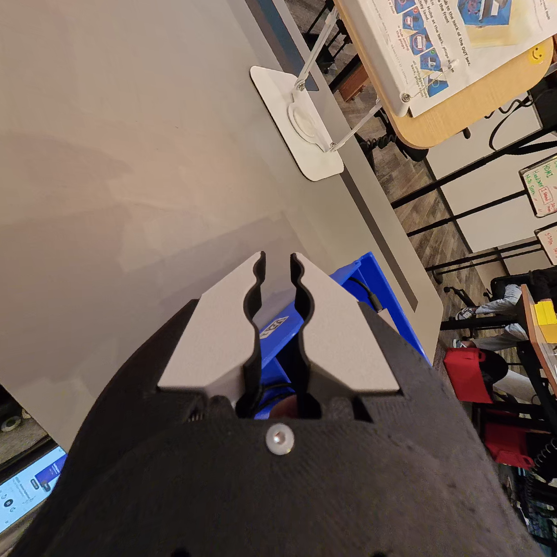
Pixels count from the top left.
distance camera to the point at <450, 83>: 13 inches.
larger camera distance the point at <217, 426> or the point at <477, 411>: The point at <477, 411>.
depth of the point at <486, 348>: 95 inches.
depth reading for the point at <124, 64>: 11 inches.
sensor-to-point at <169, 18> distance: 13 inches.
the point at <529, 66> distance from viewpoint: 13 inches.
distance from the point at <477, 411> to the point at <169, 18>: 143 inches.
